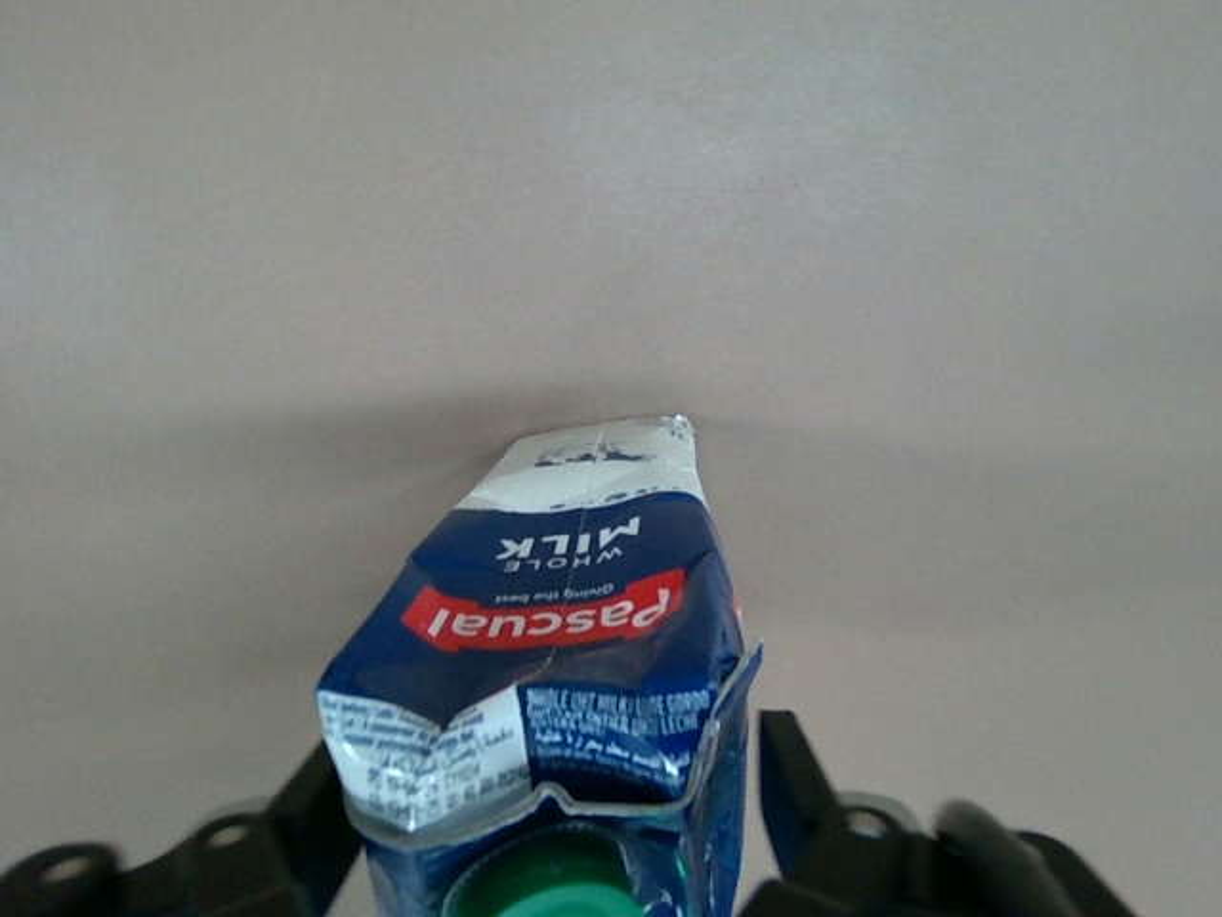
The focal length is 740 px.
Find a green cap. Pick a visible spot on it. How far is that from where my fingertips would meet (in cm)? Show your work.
Where the fingertips would meet: pixel (566, 730), depth ~ 16.4 cm
Green cap: pixel (562, 870), depth ~ 11.4 cm
Ahead = object depth - fingertip depth = 11.4 - 16.4 = -5.0 cm
Right of the fingertips ~ 0.3 cm
Down from the fingertips ~ 0.4 cm
Straight-line distance = sqrt(ahead**2 + right**2 + down**2) = sqrt((-5.0)**2 + 0.3**2 + 0.4**2) = 5.0 cm
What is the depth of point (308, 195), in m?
0.280
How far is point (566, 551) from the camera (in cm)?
17.4
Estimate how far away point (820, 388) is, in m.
0.298
